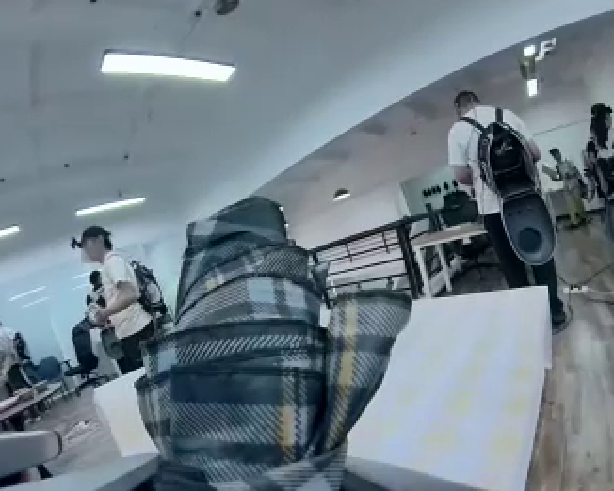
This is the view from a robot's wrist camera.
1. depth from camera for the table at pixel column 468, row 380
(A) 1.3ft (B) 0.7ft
(A)
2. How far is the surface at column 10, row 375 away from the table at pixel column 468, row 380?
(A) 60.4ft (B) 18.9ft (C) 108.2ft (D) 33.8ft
(B)
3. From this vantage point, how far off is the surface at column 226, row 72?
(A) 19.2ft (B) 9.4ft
(B)
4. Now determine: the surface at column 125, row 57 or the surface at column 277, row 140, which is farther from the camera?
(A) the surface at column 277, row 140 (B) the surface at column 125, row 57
(A)
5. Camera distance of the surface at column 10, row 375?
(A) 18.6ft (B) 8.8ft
(B)
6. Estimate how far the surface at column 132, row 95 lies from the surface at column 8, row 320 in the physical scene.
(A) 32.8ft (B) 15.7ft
(B)
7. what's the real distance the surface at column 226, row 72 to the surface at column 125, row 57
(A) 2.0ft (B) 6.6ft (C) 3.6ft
(C)
